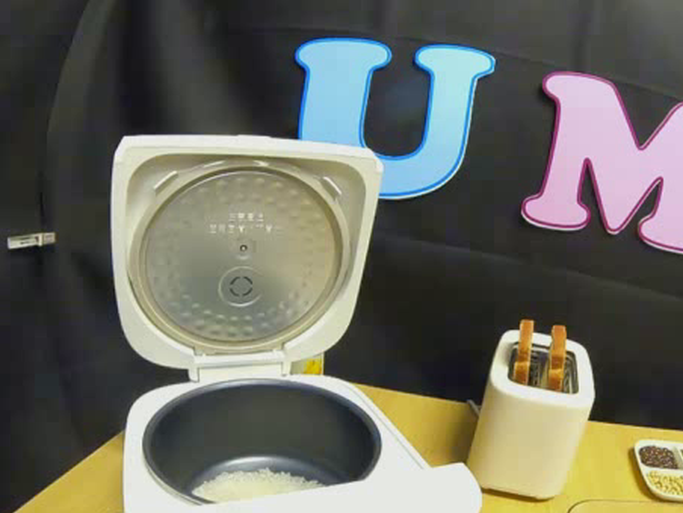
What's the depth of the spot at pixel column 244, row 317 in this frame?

Depth: 466 millimeters.

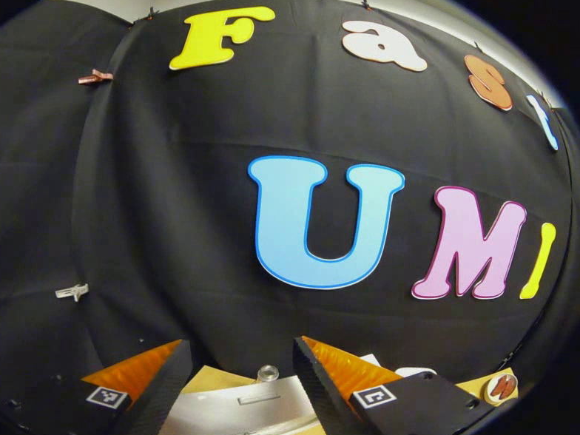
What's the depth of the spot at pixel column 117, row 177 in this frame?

Depth: 488 millimeters.

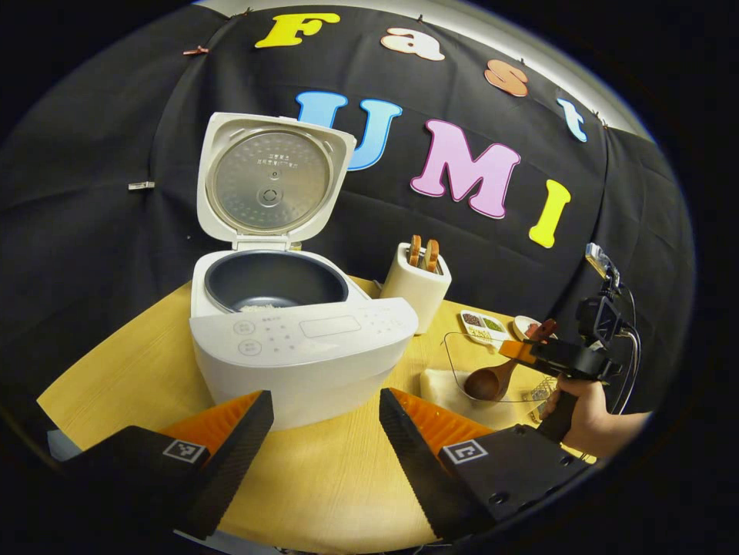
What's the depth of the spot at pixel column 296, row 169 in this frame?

Depth: 348 millimeters.

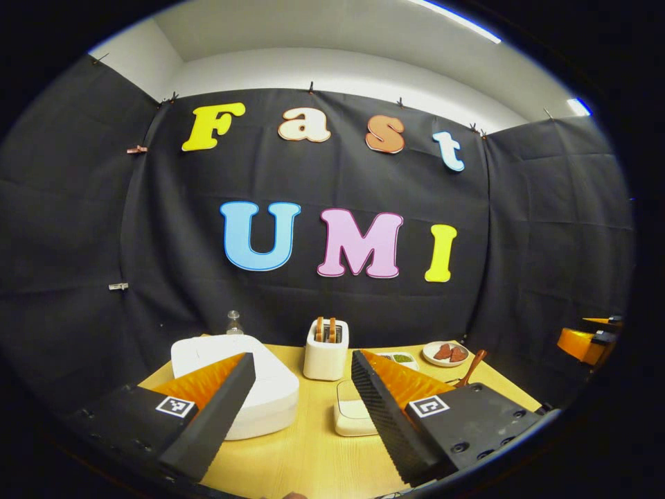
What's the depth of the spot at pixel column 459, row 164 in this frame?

Depth: 959 millimeters.

